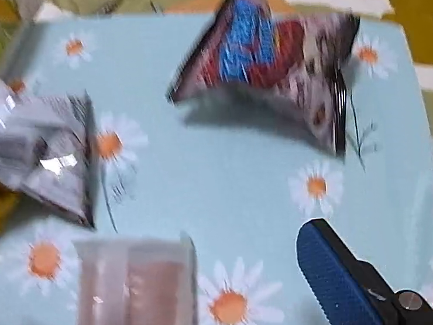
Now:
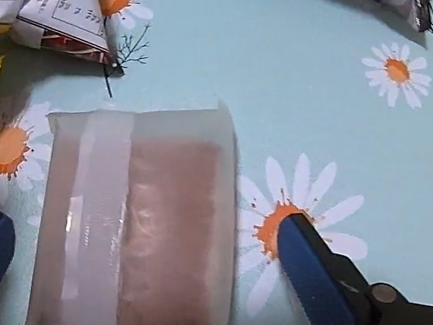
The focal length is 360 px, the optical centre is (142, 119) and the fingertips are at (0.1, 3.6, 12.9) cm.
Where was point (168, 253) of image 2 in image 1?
out of view
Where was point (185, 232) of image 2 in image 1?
[162, 314]
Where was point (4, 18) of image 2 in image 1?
[16, 188]
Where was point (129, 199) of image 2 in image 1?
[128, 296]
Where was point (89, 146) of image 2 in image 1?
[102, 267]
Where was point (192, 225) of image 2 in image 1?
[166, 310]
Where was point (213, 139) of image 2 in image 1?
[177, 258]
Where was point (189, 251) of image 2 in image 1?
[165, 324]
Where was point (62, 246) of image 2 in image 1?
[91, 324]
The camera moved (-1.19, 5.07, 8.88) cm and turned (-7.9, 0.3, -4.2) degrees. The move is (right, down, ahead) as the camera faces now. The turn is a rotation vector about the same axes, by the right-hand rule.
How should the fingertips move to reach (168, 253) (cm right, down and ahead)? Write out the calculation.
Match in image 1: out of view, so can't triangulate
Depth ≈ 11.1 cm
Right of the camera ≈ 0.8 cm
Down from the camera ≈ 4.3 cm
Offset = (right, down, depth) - fingertips = (0.8, 4.3, 11.1) - (0.1, 3.6, 12.9) = (0.7, 0.7, -1.8) cm
Would the fingertips close on that exact spot? yes
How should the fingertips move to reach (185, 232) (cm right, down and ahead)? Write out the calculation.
Match in image 1: (162, 314)
Lens distortion: noticeable, but triangulation still works here
Corrected for the turn = (162, 314) rotated by (7.9, -0.3, 4.2) degrees = (147, 255)
Shift in x = 147 - 185 = -38 px
Pixels from centre = 147 - 142 = 5 px
Depth = (focal length × move right - pixels from centre × move ahead) / shift = (360 × (-1.19) - 5 × 8.88) / (-38) = (-428.4 - 44.4) / (-38) = -472.8 / (-38) = 12.4 cm
Right of the camera = (x - centre x) × depth / focal length = (185 - 142) × 12.4 / 360 = 1.5 cm
Down from the camera = (y - centre y) × depth / focal length = (232 - 119) × 12.4 / 360 = 3.9 cm
Offset = (right, down, depth) - fingertips = (1.5, 3.9, 12.4) - (0.1, 3.6, 12.9) = (1.4, 0.3, -0.5) cm
Would the fingertips close on that exact spot? yes
